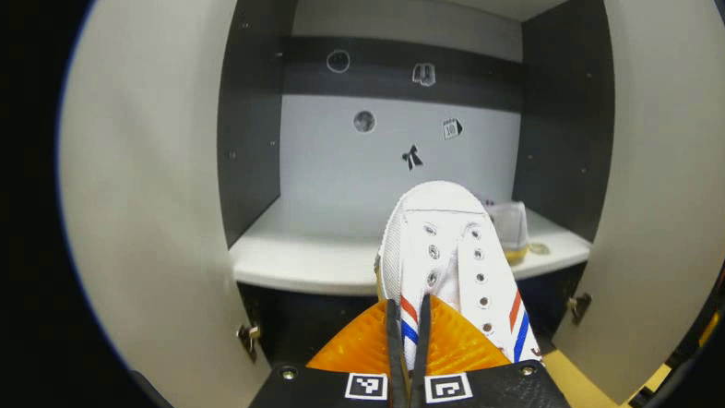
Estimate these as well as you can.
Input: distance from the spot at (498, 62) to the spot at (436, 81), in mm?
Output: approximately 170 mm
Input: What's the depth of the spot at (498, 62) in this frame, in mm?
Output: approximately 527 mm
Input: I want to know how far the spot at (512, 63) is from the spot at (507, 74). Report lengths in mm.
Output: approximately 35 mm
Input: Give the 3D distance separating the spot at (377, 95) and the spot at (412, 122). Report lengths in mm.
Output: approximately 91 mm
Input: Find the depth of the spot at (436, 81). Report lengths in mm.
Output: approximately 523 mm
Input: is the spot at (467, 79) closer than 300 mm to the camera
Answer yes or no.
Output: no
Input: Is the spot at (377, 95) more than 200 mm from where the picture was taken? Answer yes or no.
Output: yes
